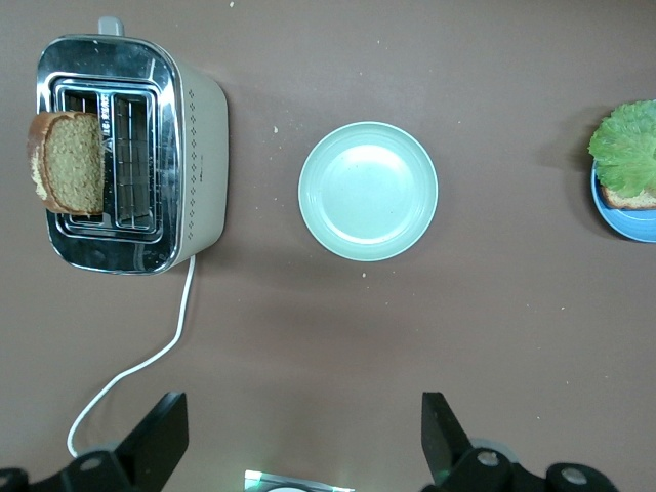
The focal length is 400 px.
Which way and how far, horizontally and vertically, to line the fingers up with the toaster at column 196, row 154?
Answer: The move is 146 mm left and 147 mm up.
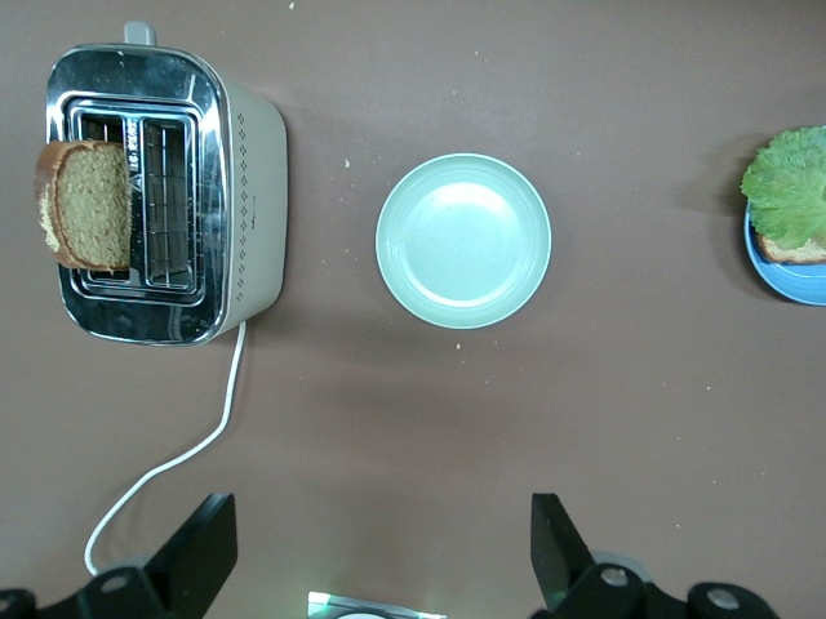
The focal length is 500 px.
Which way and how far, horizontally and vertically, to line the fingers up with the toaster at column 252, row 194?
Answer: The move is 144 mm left and 148 mm up.
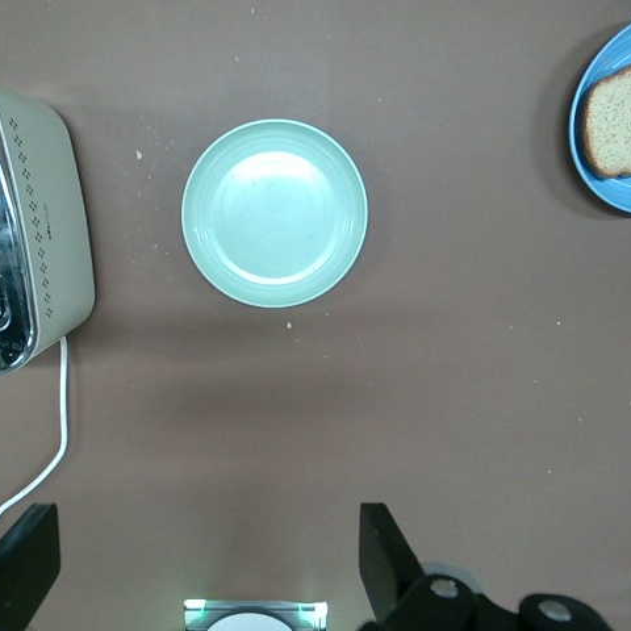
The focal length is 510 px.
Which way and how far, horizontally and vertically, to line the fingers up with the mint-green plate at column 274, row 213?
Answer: The move is 43 mm right and 145 mm up.
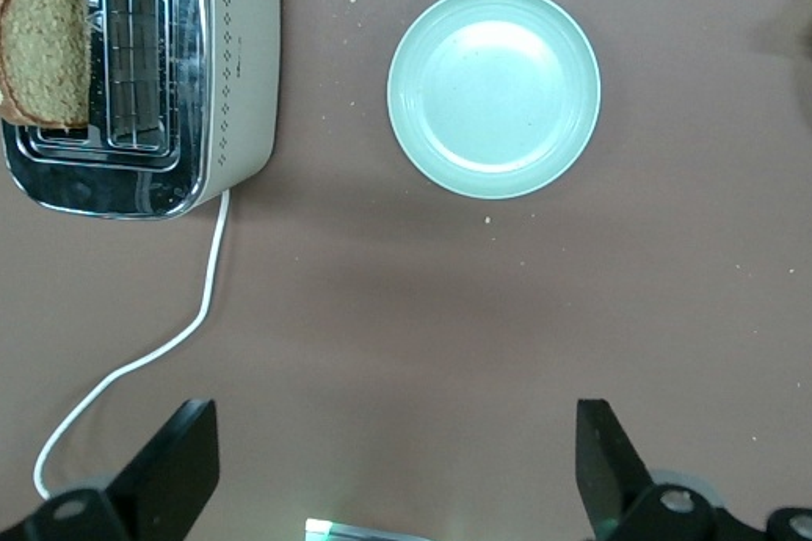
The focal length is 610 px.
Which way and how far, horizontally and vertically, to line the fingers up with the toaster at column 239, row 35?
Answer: The move is 145 mm left and 149 mm up.
